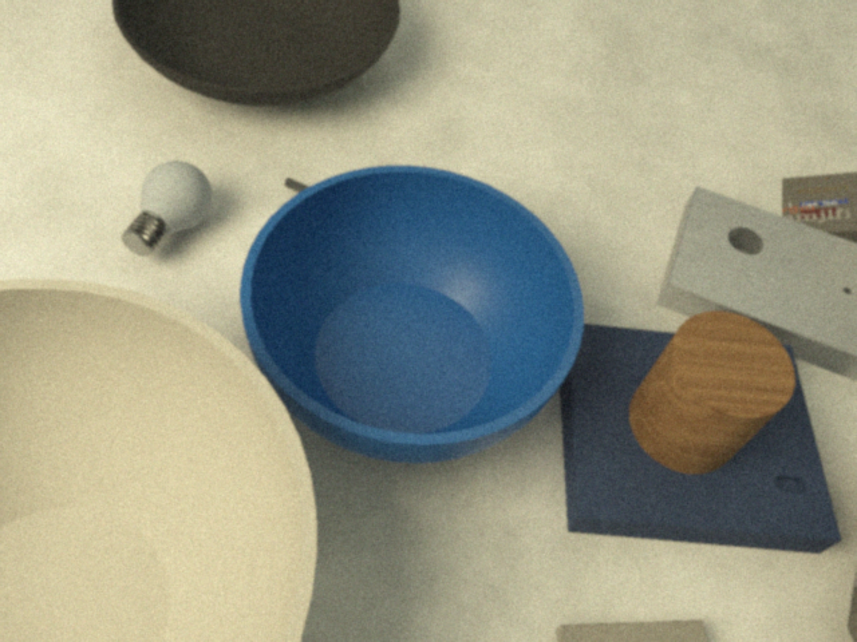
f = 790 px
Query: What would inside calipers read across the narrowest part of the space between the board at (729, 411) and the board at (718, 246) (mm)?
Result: about 9 millimeters
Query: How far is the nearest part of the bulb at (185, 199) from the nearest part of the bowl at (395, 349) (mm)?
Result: about 60 millimeters
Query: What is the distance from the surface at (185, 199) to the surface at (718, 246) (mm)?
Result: about 287 millimeters
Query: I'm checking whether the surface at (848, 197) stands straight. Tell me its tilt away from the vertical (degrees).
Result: about 62 deg
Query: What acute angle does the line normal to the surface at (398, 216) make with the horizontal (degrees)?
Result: about 23 deg
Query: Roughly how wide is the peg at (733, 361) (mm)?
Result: about 51 millimeters
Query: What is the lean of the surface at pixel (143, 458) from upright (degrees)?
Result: about 48 deg
